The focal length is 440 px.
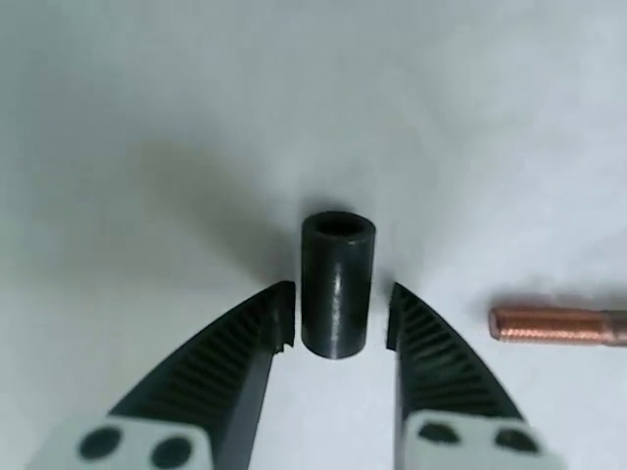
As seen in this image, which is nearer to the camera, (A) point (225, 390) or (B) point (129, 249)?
(A) point (225, 390)

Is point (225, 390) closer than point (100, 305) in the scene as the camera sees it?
Yes

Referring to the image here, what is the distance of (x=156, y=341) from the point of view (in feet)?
0.443

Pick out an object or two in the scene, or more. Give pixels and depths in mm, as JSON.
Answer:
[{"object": "copper-coloured bolt", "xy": [554, 324], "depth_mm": 121}, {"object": "black sleeve", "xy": [339, 275], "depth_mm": 110}, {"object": "white table", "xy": [147, 118], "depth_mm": 105}]

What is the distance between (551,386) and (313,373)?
0.074 meters

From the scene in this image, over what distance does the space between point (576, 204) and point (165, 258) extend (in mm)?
109

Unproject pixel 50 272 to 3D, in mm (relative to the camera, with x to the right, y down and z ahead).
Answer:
(-77, 11, 125)

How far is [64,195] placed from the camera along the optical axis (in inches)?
4.50

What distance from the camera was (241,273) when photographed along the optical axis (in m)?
0.123

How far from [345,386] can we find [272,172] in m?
0.074

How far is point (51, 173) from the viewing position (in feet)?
0.367

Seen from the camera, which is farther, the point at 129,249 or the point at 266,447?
the point at 266,447

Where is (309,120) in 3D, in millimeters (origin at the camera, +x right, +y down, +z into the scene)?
(-3, -27, 104)

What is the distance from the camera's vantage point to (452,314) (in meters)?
0.128

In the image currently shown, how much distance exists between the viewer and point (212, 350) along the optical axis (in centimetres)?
10.1

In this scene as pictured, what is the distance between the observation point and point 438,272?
0.399 ft

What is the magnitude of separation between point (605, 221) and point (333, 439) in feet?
0.351

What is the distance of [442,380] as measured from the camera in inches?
3.58
